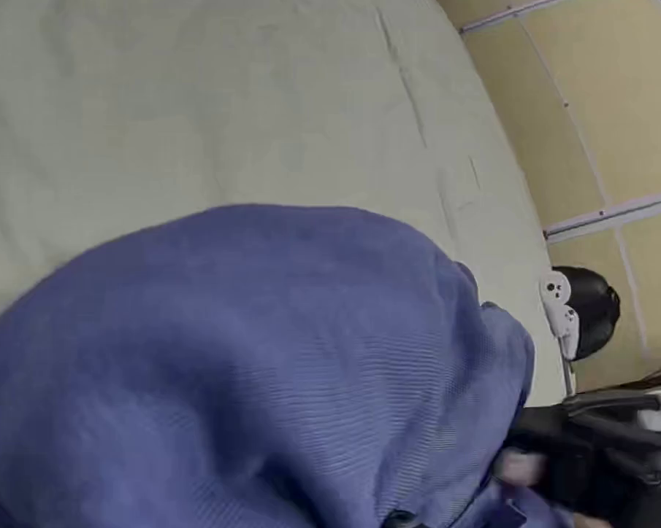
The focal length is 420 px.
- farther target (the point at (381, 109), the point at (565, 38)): the point at (565, 38)
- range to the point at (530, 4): 1.49 m
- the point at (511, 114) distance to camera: 1.50 m
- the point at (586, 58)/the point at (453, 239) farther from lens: the point at (586, 58)
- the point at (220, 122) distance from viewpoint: 0.13 m
